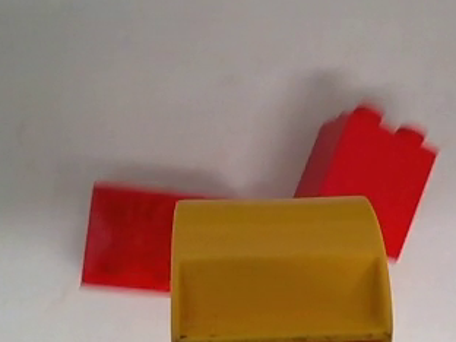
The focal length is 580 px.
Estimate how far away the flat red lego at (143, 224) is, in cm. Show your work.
Real span ≈ 3.1 cm
Endpoints: (136, 290), (148, 188)
Span in pixels = √((148 - 136)² + (290 - 188)²) = 103 px
Distance = focal length · real span / span in pixels = 580 · 3.1 / 103 = 17.5 cm
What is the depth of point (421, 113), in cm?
21.6
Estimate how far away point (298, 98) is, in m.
0.21
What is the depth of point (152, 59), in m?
0.20
